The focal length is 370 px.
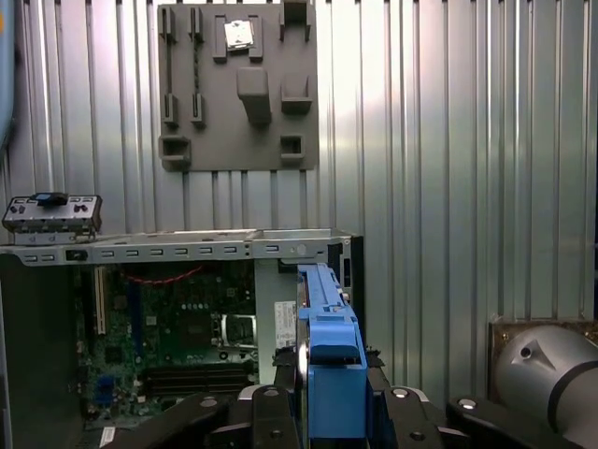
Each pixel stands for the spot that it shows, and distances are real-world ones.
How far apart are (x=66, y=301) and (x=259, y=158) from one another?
31.0 centimetres

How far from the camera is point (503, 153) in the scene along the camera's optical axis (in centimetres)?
51.4

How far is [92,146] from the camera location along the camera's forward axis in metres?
0.491

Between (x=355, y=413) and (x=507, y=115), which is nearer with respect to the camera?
(x=355, y=413)

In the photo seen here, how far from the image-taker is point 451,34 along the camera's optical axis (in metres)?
0.503

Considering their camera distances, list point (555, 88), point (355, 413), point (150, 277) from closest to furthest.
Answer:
point (355, 413)
point (150, 277)
point (555, 88)

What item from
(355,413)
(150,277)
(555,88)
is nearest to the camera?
(355,413)

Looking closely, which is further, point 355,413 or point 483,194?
point 483,194

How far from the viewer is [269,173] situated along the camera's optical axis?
0.498 meters

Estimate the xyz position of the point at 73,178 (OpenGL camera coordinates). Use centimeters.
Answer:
(-30.3, 6.8, -49.2)

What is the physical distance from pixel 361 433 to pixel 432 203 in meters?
0.430

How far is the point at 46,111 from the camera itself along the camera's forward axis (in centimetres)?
48.6

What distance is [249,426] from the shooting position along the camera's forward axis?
10.1cm

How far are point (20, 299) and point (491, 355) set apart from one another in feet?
1.913

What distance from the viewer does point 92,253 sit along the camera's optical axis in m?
0.327

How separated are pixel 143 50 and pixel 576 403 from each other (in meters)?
0.680

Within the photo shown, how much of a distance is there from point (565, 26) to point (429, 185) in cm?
29.1

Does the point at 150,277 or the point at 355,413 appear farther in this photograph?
the point at 150,277

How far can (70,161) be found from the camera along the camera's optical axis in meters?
0.490

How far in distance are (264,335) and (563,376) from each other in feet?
1.197

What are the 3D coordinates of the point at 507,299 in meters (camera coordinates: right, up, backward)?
(0.298, -0.101, -0.523)

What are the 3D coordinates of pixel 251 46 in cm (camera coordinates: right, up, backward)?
(-6.1, 23.5, -47.4)

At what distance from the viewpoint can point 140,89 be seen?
489 millimetres
